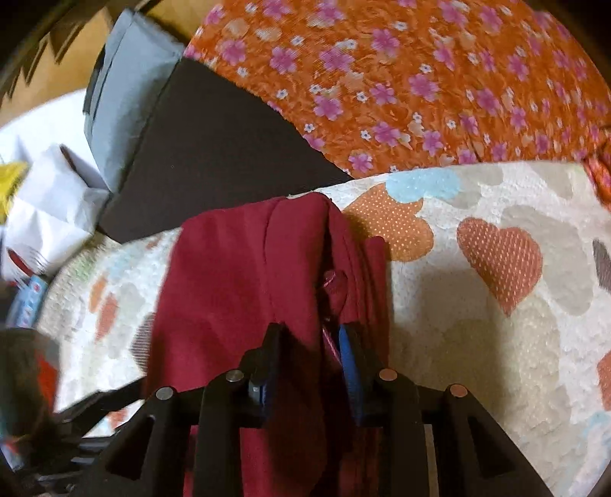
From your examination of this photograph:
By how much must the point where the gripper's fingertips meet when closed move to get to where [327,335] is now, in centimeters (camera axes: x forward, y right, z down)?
(-0.9, 1.0, -0.1)

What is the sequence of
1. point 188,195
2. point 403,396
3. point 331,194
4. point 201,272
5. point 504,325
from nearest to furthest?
point 403,396
point 504,325
point 201,272
point 331,194
point 188,195

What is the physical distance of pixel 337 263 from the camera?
14.6cm

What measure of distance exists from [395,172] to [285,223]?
0.180 m

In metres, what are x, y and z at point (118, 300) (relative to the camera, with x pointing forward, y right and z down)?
(0.329, -0.350, 0.061)

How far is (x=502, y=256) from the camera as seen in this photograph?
15.3 centimetres

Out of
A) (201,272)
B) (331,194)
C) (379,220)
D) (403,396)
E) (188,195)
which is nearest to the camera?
(403,396)

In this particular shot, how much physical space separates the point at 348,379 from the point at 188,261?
179mm

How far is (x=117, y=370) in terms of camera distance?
237 mm

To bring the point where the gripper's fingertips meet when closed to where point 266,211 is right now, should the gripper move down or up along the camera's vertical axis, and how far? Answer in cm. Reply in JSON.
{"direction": "up", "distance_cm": 8.2}

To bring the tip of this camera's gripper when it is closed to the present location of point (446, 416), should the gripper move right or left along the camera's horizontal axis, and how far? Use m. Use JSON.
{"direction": "right", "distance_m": 0.045}

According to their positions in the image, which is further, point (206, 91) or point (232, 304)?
point (206, 91)

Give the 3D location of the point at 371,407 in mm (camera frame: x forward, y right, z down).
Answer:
(66, 22, 46)

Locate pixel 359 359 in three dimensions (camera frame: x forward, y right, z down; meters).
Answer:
(0.085, 0.021, 0.036)

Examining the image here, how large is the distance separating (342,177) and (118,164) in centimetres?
41.6

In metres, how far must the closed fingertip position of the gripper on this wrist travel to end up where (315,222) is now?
0.072

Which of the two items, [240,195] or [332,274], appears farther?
[240,195]

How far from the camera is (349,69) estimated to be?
0.184m

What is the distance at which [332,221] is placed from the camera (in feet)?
0.530

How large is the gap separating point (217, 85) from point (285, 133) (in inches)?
4.38

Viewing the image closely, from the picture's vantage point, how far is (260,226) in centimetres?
18.1

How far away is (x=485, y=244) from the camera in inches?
6.50

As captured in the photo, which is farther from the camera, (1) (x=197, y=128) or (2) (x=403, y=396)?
(1) (x=197, y=128)

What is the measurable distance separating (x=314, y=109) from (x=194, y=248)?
205 mm

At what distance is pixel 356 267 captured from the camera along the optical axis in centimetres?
14.2

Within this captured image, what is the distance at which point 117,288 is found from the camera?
1.172ft
